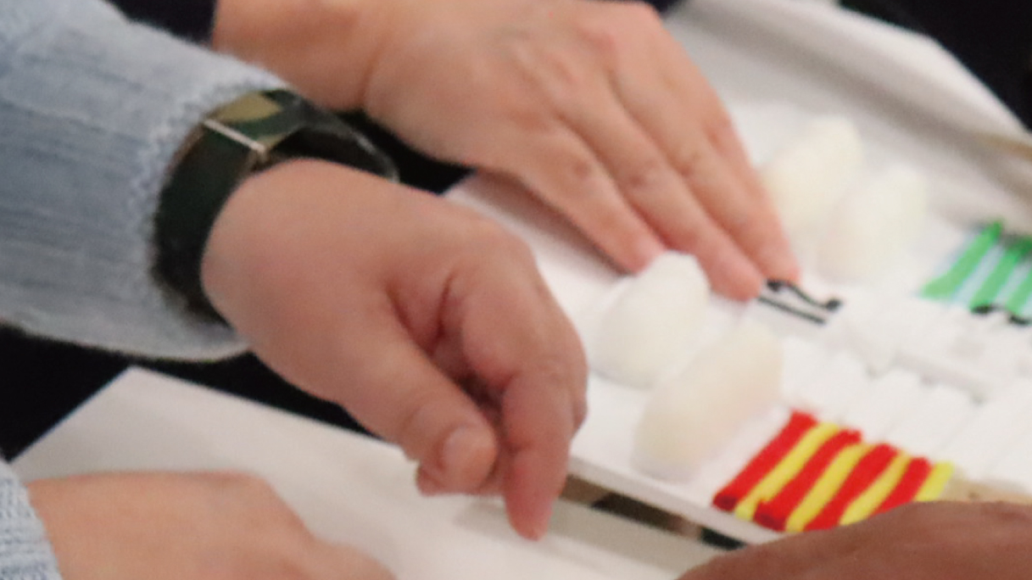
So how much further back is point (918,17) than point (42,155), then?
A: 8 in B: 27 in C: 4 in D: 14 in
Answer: D
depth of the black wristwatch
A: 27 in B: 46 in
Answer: B
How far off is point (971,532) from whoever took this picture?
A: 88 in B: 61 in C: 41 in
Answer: C
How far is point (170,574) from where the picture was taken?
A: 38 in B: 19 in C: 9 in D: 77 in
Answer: A
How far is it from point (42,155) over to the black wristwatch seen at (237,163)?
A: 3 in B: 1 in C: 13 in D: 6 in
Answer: A
